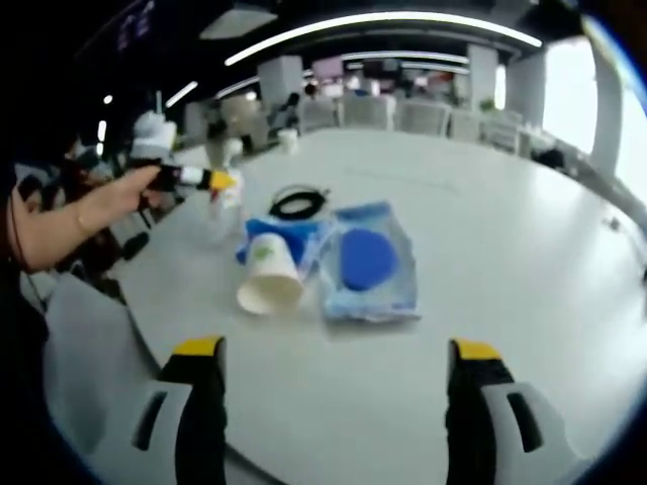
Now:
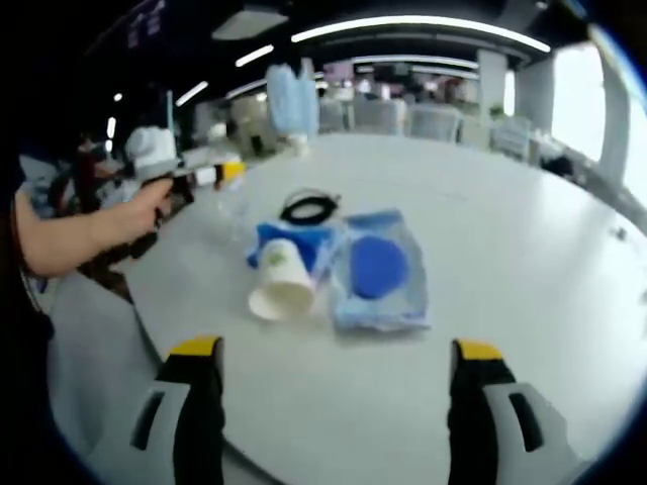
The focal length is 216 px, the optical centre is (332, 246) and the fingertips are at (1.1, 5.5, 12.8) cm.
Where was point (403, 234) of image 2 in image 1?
[393, 226]
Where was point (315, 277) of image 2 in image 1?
[304, 270]
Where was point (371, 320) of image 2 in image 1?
[361, 312]
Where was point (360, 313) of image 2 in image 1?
[350, 305]
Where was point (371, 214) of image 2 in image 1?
[360, 207]
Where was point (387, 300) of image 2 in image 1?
[377, 291]
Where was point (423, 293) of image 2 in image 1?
[413, 284]
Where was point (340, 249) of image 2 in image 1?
[328, 242]
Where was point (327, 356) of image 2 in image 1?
[318, 349]
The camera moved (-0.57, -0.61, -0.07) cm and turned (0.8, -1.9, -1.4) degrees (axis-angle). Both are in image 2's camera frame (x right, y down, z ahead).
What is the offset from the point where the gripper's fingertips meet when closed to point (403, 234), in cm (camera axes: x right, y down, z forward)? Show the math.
Match in image 1: (393, 226)
Lens distortion: small
Without the rotation = (393, 226) rotated by (-0.8, 1.9, 1.4) degrees = (401, 230)
Disparity in y = 230 - 234 = -4 px, too small to triangulate
Depth: about 31.7 cm
Right of the camera: about 11.0 cm
Down from the camera: about -1.8 cm
From the fingertips = (right, down, depth) - fingertips = (11.0, -1.8, 31.7) - (1.1, 5.5, 12.8) = (9.9, -7.3, 18.9) cm
Between the fingers? no
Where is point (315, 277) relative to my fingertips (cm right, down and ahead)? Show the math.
Match in image 1: (304, 270)
Lens distortion: small
Without the rotation = (304, 270) rotated by (-0.8, 1.9, 1.4) degrees = (311, 272)
Disparity in y = 272 - 277 = -5 px, too small to triangulate
Depth: about 27.4 cm
Right of the camera = (x - centre x) * depth / focal length = (315 - 332) * 27.4 / 216 = -2.2 cm
Down from the camera = (y - centre y) * depth / focal length = (277 - 246) * 27.4 / 216 = 3.9 cm
From the fingertips = (right, down, depth) - fingertips = (-2.2, 3.9, 27.4) - (1.1, 5.5, 12.8) = (-3.3, -1.6, 14.6) cm
Between the fingers? no
